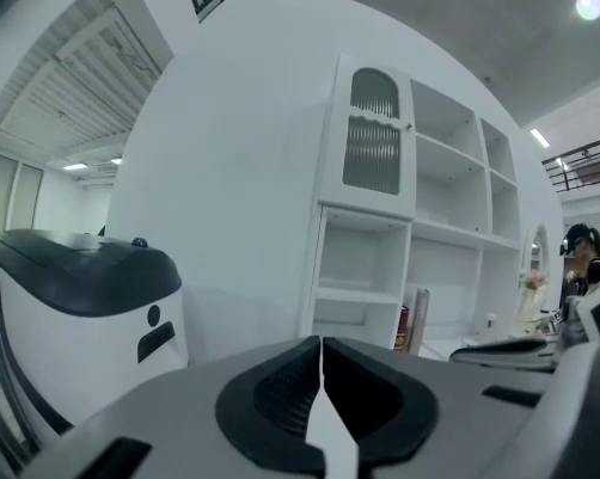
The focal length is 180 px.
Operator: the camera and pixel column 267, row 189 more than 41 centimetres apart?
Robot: yes
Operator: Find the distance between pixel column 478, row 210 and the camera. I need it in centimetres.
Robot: ~55.8 centimetres
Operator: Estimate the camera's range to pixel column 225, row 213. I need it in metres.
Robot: ~0.766 metres
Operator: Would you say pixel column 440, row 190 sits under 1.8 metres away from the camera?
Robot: yes
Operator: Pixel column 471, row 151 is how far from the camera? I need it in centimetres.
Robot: ~59.4 centimetres
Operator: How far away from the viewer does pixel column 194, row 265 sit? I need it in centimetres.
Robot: ~75.2 centimetres
